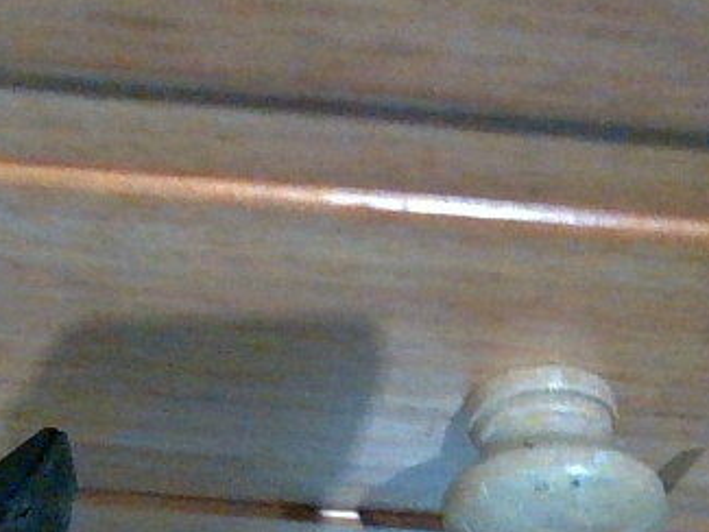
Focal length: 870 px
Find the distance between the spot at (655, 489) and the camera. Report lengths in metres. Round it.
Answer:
0.09 metres.
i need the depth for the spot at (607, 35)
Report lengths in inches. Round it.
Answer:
Depth: 3 inches.
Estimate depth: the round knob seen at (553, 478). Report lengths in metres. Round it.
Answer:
0.09 metres, roughly.
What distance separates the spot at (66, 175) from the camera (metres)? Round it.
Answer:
Looks like 0.08 metres.
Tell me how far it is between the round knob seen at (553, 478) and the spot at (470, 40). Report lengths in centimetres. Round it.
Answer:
roughly 5 centimetres
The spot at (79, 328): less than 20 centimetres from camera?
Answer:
yes
